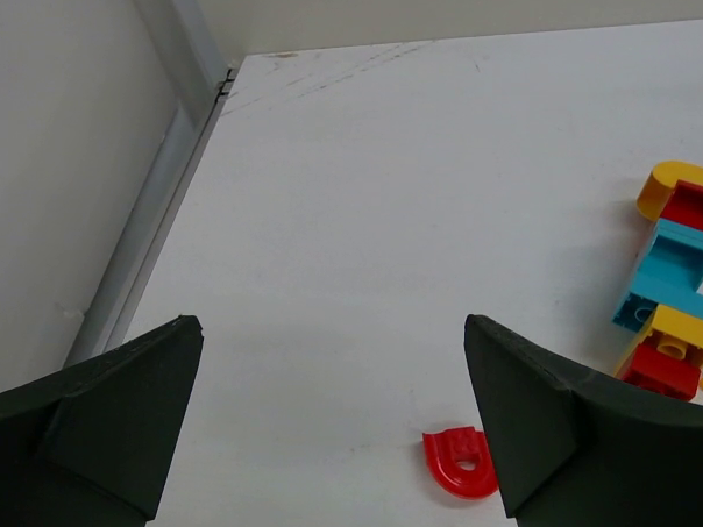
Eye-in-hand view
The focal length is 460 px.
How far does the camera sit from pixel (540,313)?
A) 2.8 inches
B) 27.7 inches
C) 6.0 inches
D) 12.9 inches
D
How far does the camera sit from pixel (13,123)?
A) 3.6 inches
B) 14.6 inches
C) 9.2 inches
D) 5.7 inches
B
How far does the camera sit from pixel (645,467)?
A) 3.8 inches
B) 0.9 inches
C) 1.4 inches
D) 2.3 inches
D
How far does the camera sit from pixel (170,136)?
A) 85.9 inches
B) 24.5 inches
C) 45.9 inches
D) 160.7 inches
B
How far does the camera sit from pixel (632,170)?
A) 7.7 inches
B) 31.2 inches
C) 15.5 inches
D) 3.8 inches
C
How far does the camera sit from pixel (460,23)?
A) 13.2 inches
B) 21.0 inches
B
